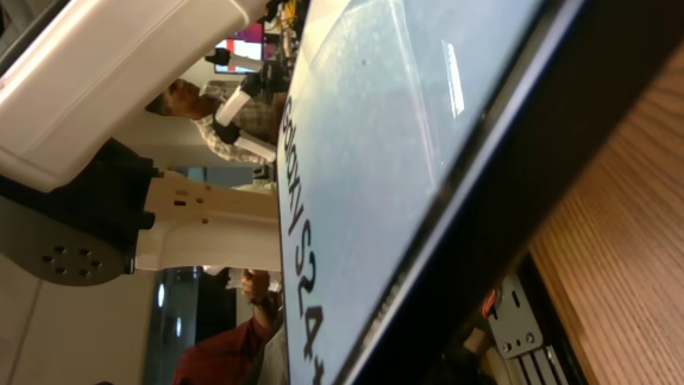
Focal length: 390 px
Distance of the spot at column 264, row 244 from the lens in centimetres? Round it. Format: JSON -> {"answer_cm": 31}
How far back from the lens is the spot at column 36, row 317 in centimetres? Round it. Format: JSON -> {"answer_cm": 344}
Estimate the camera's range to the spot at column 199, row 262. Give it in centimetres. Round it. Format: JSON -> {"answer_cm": 29}
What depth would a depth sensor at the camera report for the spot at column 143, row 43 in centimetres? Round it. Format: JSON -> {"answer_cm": 17}
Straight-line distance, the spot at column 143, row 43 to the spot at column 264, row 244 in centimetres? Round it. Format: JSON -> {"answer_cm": 18}
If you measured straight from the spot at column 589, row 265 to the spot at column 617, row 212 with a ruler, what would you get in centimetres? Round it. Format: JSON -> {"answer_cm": 5}
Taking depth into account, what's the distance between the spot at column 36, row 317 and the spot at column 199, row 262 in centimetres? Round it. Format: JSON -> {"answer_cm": 428}
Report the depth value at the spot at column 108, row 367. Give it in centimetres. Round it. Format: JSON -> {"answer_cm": 348}
